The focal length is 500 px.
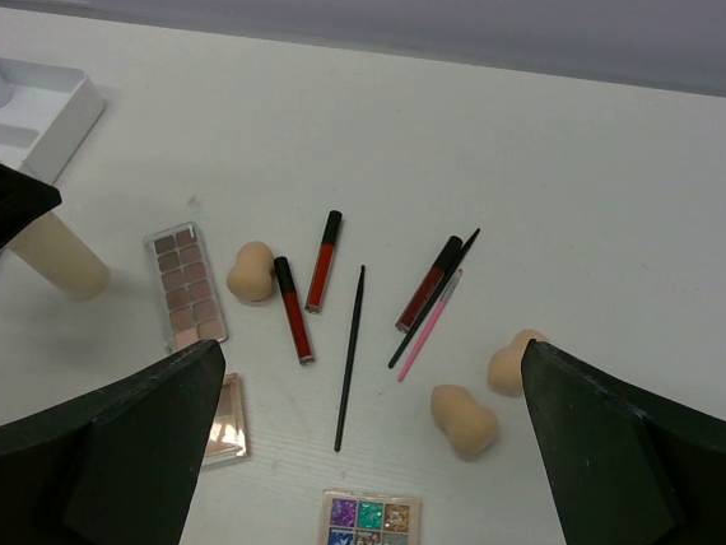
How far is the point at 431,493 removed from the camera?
362 millimetres

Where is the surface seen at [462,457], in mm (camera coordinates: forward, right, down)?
(372, 75, 139)

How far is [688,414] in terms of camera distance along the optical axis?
0.285 feet

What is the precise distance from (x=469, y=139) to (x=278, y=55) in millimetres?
261

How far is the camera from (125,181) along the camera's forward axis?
0.52m

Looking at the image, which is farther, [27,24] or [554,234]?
[27,24]

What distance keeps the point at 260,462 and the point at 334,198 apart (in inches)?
10.01

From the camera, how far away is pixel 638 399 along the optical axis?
0.305ft

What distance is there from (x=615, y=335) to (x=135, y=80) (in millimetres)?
589

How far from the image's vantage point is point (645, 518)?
0.08m

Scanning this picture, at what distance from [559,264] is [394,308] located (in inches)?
6.14

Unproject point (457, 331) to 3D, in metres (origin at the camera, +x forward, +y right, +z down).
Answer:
(0.423, 0.080, 0.050)

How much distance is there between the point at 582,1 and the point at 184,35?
1.555 feet

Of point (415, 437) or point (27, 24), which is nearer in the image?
point (415, 437)

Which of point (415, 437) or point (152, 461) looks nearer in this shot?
point (152, 461)

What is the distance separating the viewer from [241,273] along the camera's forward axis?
425 mm

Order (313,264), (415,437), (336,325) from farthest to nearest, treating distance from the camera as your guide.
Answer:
(313,264), (336,325), (415,437)

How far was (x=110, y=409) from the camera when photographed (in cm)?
9.1

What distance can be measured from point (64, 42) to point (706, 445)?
78.9 cm

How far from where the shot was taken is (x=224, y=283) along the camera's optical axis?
0.46 m

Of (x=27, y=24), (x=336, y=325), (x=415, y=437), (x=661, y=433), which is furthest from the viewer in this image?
(x=27, y=24)

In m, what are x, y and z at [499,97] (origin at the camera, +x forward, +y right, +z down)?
(0.557, 0.152, -0.195)

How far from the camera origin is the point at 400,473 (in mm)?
370
